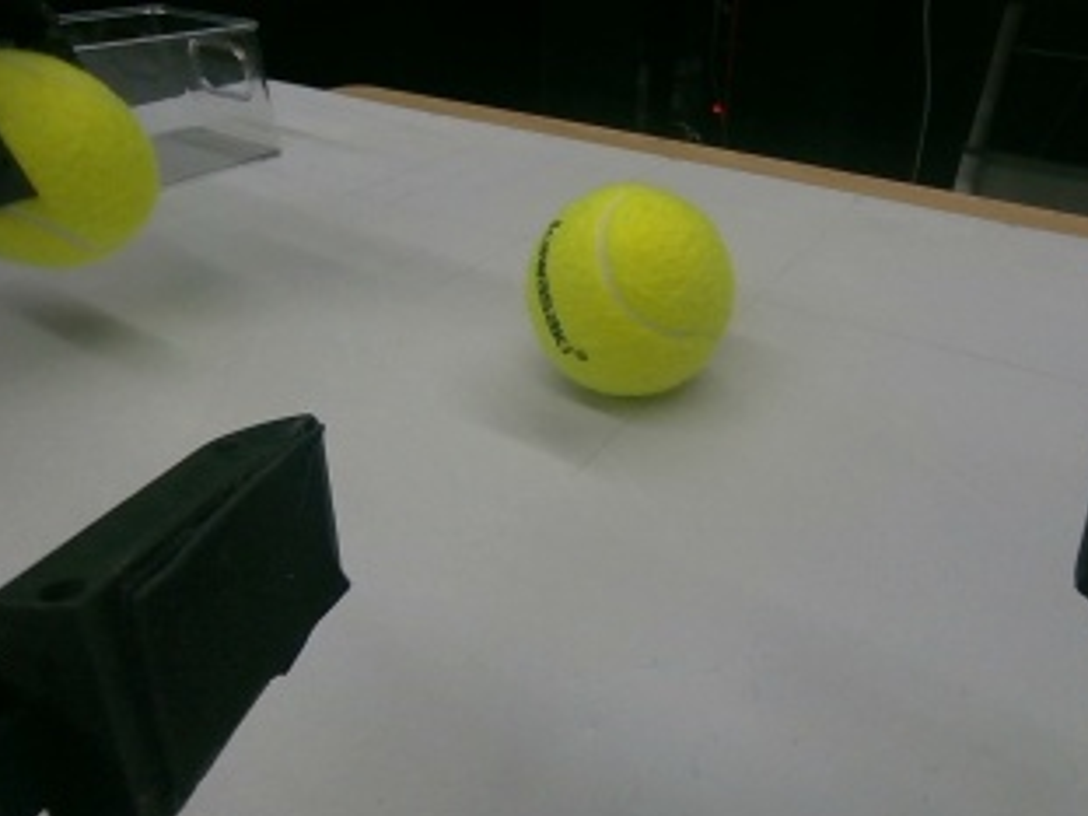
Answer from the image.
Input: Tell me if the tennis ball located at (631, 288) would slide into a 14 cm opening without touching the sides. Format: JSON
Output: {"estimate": true}
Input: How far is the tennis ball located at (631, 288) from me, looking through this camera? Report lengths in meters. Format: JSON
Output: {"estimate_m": 0.213}
